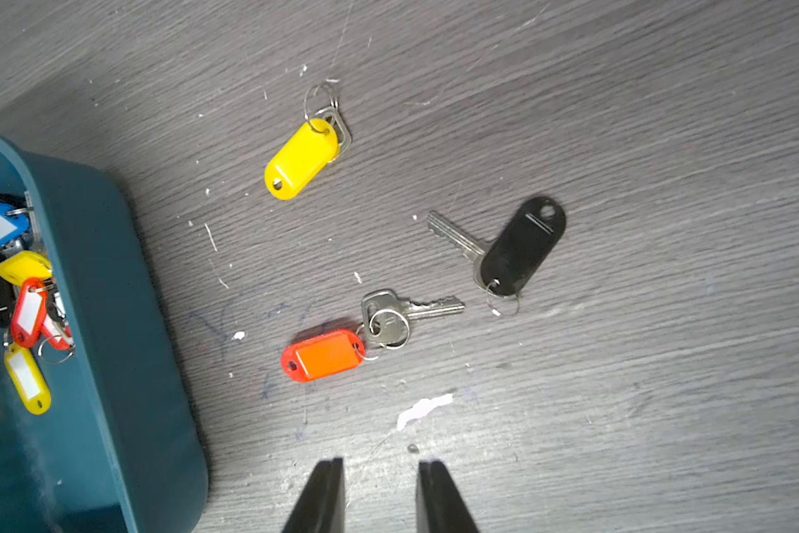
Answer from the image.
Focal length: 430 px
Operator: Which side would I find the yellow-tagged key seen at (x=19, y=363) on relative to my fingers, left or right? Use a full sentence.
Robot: Relative to the end effector, the yellow-tagged key seen at (x=19, y=363) falls on the left.
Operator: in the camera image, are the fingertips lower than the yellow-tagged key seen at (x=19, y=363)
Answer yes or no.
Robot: Yes.
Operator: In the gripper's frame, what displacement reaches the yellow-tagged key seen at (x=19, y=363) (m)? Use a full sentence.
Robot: In the end effector's frame, the offset from the fingertips to the yellow-tagged key seen at (x=19, y=363) is 0.254m to the left, 0.111m down and 0.156m forward.
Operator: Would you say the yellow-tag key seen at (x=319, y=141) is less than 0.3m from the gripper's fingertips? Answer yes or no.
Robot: yes
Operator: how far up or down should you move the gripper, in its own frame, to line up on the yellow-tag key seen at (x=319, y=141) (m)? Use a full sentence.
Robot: For the arm to point straight at the yellow-tag key seen at (x=319, y=141), its up/down shift in the gripper's own frame is 0.030m up.
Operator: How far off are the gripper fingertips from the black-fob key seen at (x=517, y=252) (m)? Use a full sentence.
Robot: The black-fob key seen at (x=517, y=252) lies roughly 0.129m from the fingertips.
